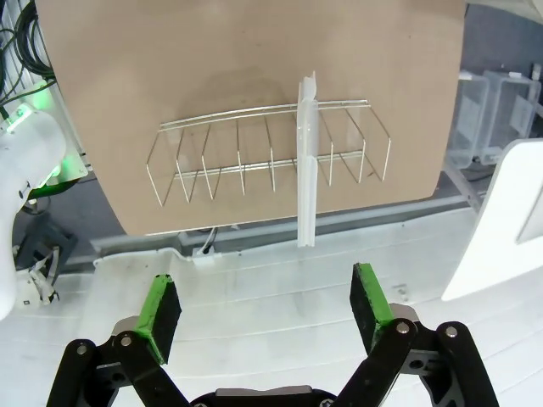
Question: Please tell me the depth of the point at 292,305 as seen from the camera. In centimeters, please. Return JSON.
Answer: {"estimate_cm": 151.2}

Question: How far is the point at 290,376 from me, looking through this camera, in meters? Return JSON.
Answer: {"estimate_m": 1.228}

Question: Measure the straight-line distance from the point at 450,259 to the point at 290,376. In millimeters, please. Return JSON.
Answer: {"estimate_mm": 1106}

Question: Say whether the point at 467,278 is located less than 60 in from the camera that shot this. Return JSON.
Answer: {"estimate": true}

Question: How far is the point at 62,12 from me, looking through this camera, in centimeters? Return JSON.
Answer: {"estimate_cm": 27.9}

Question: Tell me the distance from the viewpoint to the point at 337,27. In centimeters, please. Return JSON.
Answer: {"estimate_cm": 34.2}

